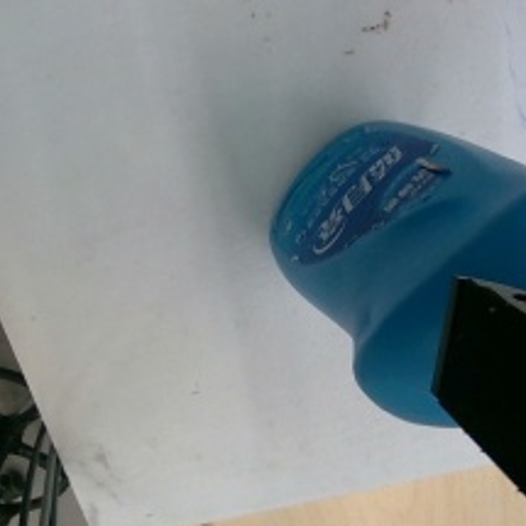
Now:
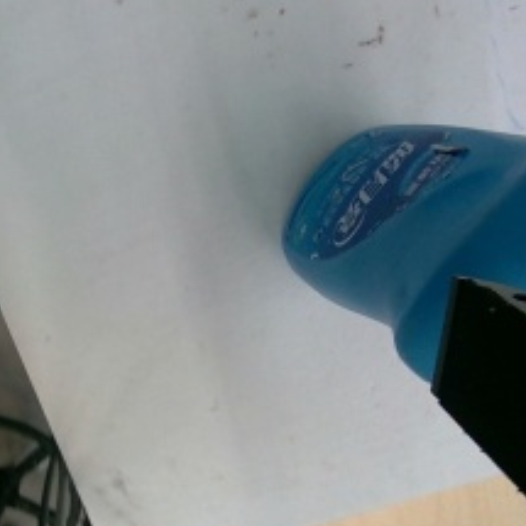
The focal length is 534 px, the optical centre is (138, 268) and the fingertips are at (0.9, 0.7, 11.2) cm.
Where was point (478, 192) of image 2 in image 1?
[452, 223]
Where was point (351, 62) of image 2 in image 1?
[352, 49]
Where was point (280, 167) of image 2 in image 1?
[272, 157]
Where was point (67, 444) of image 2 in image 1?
[51, 419]
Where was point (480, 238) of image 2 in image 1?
[445, 278]
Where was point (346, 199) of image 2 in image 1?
[330, 202]
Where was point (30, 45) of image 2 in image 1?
[15, 22]
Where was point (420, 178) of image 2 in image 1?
[400, 194]
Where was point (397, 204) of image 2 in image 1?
[375, 219]
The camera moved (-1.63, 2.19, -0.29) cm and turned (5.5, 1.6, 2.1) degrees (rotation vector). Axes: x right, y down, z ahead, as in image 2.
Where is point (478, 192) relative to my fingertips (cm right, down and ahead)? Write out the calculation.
In image 1: (452, 223)
Lens distortion: small
Corrected for the turn = (452, 223) rotated by (-5.5, -1.6, -2.1) degrees = (430, 264)
Shift in y = 264 − 192 = 72 px
Pixels from centre = 264 − 268 = -4 px
Depth = (focal length × move down − pixels from centre × move ahead) ÷ shift = (534 × 2.19 − (-4) × (-0.29)) ÷ 72 = (1169.46 − 1.16) ÷ 72 = 1168.3 ÷ 72 = 16.2 cm
Right of the camera = (x − centre x) × depth ÷ focal length = (478 − 138) × 16.2 ÷ 534 = 10.3 cm
Down from the camera = (y − centre y) × depth ÷ focal length = (192 − 268) × 16.2 ÷ 534 = -2.3 cm
Offset = (right, down, depth) − fingertips = (10.3, -2.3, 16.2) − (0.9, 0.7, 11.2) = (9.4, -3.0, 5.0) cm
Is that point where the fingertips would close? no
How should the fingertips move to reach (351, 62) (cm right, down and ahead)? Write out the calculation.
In image 1: (352, 49)
Lens distortion: small
Corrected for the turn = (352, 49) rotated by (-5.5, -1.6, -2.1) degrees = (321, 102)
Shift in y = 102 − 62 = 40 px
Pixels from centre = 102 − 268 = -166 px
Depth = (focal length × move down − pixels from centre × move ahead) ÷ shift = (534 × 2.19 − (-166) × (-0.29)) ÷ 40 = (1169.46 − 48.14) ÷ 40 = 1121.32 ÷ 40 = 28.0 cm
Right of the camera = (x − centre x) × depth ÷ focal length = (351 − 138) × 28.0 ÷ 534 = 11.2 cm
Down from the camera = (y − centre y) × depth ÷ focal length = (62 − 268) × 28.0 ÷ 534 = -10.8 cm
Offset = (right, down, depth) − fingertips = (11.2, -10.8, 28.0) − (0.9, 0.7, 11.2) = (10.3, -11.5, 16.8) cm
Is that point where the fingertips would close? no
